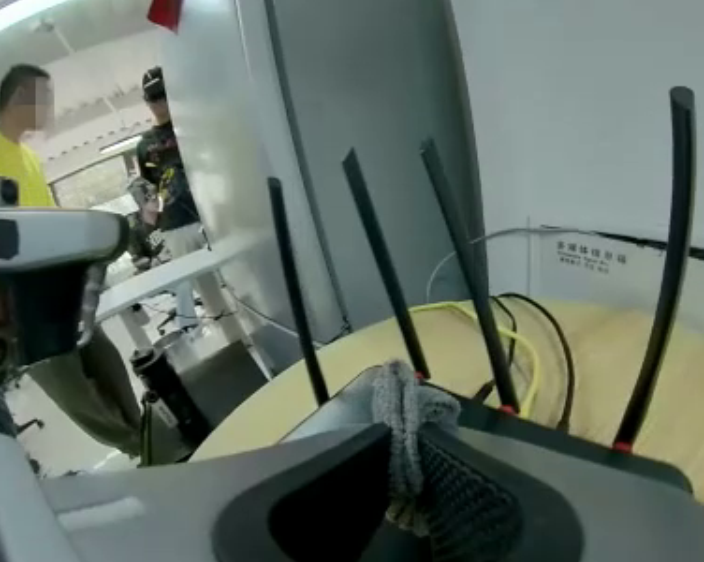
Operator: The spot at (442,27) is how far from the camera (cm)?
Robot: about 50.8 centimeters
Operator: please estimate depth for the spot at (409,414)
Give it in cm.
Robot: about 9.9 centimeters
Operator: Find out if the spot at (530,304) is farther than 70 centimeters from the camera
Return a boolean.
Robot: false
